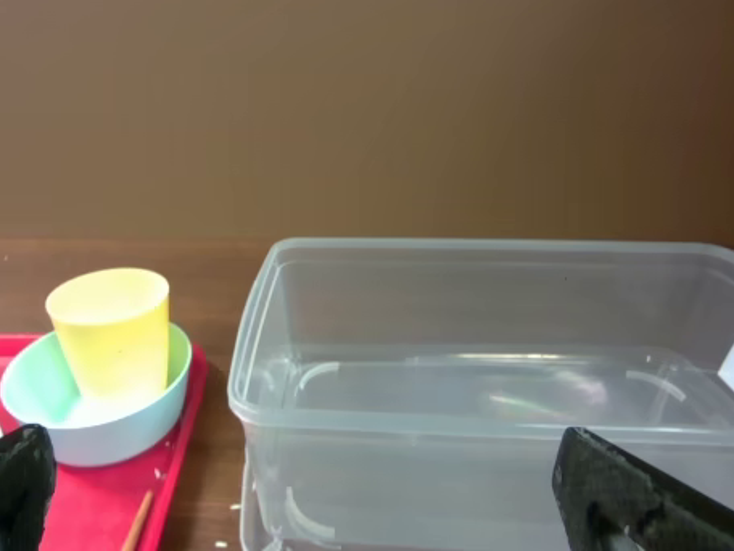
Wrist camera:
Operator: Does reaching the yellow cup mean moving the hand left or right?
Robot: left
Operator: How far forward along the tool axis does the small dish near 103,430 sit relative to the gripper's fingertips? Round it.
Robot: 0.16 m
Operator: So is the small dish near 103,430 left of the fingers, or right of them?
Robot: left
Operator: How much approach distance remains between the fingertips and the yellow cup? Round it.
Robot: 0.22 m
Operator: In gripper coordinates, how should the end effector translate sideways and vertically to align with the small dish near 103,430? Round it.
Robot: left: 0.12 m, down: 0.14 m
